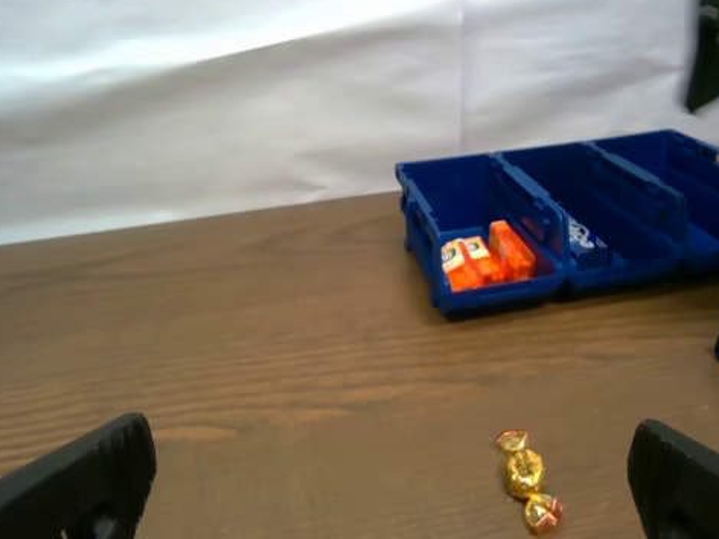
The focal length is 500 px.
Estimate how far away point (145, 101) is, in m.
0.527
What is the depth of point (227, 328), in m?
0.413
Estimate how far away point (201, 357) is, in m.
0.384
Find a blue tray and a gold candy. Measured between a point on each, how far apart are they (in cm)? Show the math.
Blue tray: at (701, 218), depth ~ 46.6 cm
Gold candy: at (524, 472), depth ~ 26.4 cm
Gap in the image plane ~ 27.6 cm
Depth gap = 46.6 - 26.4 = 20.2 cm
Straight-line distance = sqrt(gap in the image plane**2 + depth gap**2) = sqrt(27.6**2 + 20.2**2) = 34.2 cm
